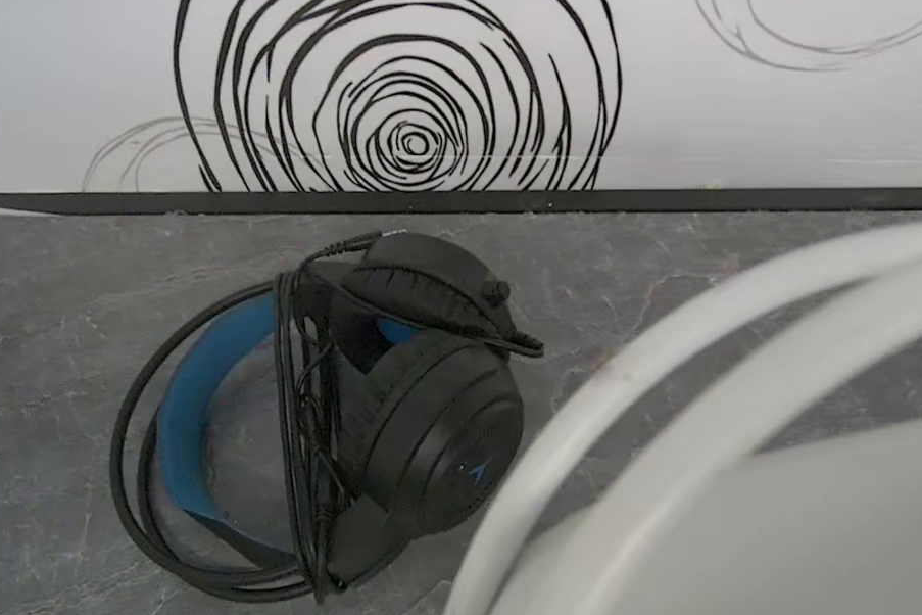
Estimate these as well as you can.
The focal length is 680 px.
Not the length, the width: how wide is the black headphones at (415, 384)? 24.0 cm.
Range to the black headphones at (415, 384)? 31.5 cm.
